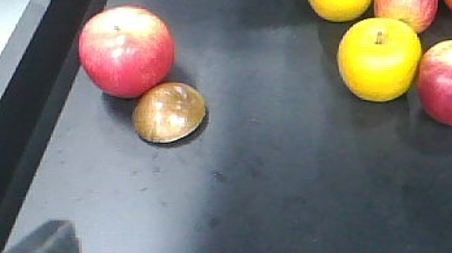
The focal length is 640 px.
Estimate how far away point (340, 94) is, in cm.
65.4
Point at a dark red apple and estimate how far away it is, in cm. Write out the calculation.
Position in the image: (125, 43)
Edges: (88, 74), (165, 23)
Size in the image = √((165 - 88)² + (74 - 23)²) = 92 px
True size ≈ 9.0 cm
Depth = focal length × true size / size in the image = 640 × 9.0 / 92 = 62.6 cm
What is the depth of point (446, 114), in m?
0.590
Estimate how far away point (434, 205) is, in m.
0.553
